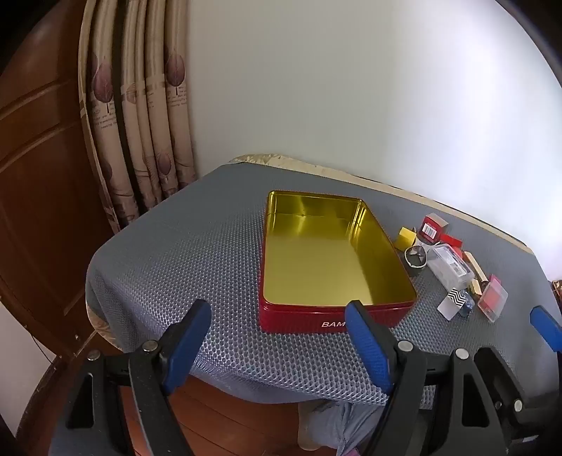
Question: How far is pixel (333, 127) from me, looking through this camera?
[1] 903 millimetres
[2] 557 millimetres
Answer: [2] 557 millimetres

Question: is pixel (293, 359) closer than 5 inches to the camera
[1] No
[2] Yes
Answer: [1] No

